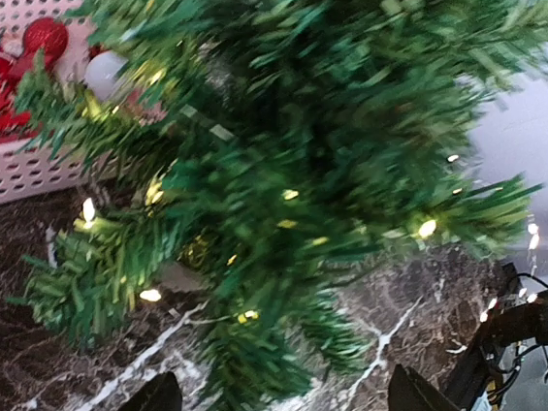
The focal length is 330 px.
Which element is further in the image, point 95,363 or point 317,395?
point 317,395

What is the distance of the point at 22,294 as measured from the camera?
0.19 m

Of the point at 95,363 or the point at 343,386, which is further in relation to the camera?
the point at 343,386

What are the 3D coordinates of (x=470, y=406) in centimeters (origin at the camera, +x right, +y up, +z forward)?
(28.1, -28.5, 35.5)

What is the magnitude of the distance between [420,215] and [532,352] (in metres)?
0.73

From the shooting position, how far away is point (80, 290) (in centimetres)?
10.7

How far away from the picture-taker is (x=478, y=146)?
2.039 ft

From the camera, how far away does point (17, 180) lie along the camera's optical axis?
18.5 cm

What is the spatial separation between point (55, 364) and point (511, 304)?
72.2 cm

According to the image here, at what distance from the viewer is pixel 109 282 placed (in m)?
0.11

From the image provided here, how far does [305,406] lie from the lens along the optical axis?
256mm

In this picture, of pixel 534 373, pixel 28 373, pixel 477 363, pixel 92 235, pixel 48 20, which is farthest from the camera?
pixel 534 373

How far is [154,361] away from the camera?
217 mm

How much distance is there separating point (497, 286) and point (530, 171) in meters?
0.25

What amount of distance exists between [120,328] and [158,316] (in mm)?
31

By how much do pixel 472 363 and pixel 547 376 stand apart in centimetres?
40.1

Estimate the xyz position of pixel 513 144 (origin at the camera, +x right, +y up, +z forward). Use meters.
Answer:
(0.497, 0.129, 0.561)

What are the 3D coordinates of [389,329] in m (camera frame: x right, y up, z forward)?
(0.131, -0.139, 0.343)

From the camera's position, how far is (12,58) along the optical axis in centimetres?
23.4

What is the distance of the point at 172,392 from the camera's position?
0.269ft

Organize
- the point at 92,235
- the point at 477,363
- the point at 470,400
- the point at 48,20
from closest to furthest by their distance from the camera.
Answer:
1. the point at 92,235
2. the point at 48,20
3. the point at 470,400
4. the point at 477,363

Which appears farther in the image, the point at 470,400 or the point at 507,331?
the point at 507,331

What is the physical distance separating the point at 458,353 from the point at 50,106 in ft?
1.67
